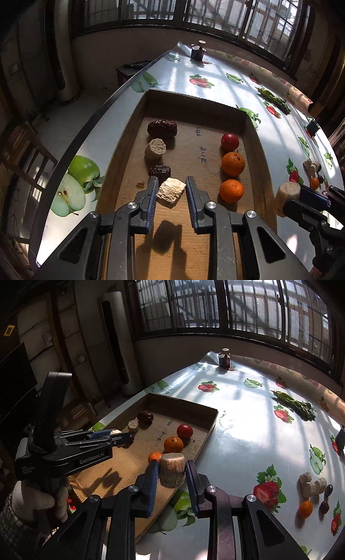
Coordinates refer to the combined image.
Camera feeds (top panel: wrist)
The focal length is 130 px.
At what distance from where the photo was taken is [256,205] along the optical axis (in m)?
0.15

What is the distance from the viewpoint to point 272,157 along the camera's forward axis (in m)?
0.22

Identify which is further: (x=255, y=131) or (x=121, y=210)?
(x=255, y=131)

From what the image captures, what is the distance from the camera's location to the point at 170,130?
190 millimetres

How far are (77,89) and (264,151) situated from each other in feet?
6.53

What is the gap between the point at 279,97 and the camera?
461 mm

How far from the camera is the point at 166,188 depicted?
0.342 feet

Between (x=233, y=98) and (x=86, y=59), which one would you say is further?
(x=86, y=59)

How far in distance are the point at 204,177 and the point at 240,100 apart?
0.915ft

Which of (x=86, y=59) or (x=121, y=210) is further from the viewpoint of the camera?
(x=86, y=59)

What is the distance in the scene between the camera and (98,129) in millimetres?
173

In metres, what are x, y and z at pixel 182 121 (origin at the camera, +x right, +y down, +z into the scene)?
(0.018, -0.040, 0.229)

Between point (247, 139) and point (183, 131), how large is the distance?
0.12 metres

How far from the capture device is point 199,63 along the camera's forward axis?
0.48 metres

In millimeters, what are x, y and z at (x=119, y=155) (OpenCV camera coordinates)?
(-63, 13, 152)

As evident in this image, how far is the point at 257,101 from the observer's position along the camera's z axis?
35.3 centimetres
